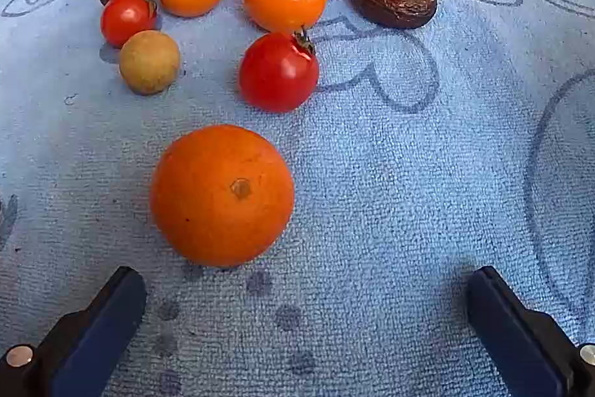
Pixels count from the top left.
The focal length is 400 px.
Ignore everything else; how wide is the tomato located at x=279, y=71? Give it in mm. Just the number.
27

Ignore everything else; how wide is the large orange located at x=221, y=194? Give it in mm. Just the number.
38

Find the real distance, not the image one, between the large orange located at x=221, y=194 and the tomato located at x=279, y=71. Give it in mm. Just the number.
53

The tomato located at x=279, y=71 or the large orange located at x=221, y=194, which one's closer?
large orange

